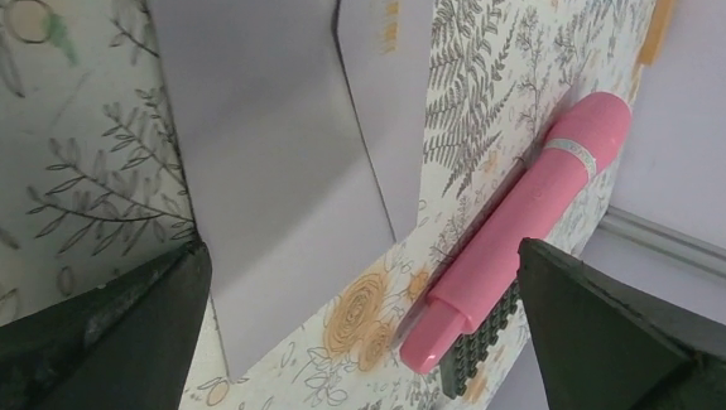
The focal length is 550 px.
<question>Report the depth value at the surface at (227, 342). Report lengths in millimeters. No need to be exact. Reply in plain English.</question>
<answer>Close to 179 millimetres.</answer>
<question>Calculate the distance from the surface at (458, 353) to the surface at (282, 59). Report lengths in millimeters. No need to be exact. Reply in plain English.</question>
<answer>I get 274 millimetres.</answer>
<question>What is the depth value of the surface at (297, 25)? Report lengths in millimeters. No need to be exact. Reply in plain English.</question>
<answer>Roughly 148 millimetres from the viewpoint.</answer>
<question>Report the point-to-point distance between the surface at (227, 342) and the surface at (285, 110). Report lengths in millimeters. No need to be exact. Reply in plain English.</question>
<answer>It's about 78 millimetres.</answer>
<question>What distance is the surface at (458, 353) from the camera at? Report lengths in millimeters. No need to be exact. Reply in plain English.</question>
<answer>Maybe 369 millimetres.</answer>
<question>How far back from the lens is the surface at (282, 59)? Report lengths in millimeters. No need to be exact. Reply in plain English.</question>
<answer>Looks like 149 millimetres.</answer>
